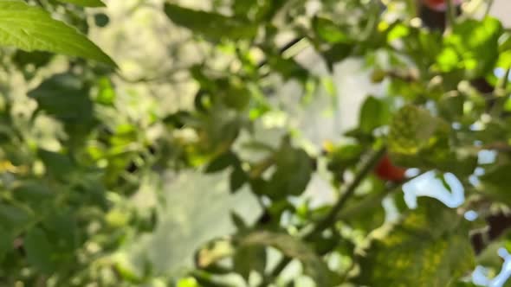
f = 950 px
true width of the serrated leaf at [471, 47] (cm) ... 4
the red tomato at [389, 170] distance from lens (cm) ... 90
